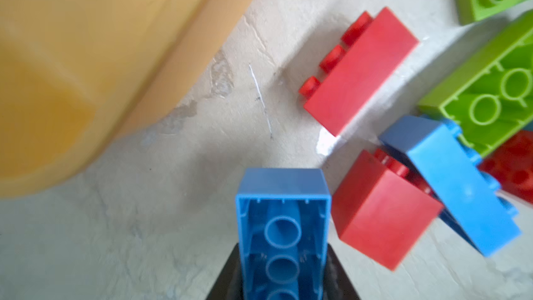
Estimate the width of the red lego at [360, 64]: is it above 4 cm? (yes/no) no
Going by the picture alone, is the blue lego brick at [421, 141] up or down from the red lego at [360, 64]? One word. down
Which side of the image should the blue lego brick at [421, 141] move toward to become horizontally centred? left
